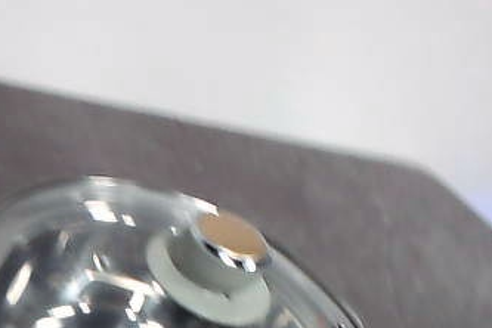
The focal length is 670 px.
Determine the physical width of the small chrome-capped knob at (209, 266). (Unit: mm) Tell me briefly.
The real-world width of the small chrome-capped knob at (209, 266) is close to 54 mm.

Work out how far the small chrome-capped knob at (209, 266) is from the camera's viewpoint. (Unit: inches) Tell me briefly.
The camera sees the small chrome-capped knob at (209, 266) at a depth of 12.4 in.

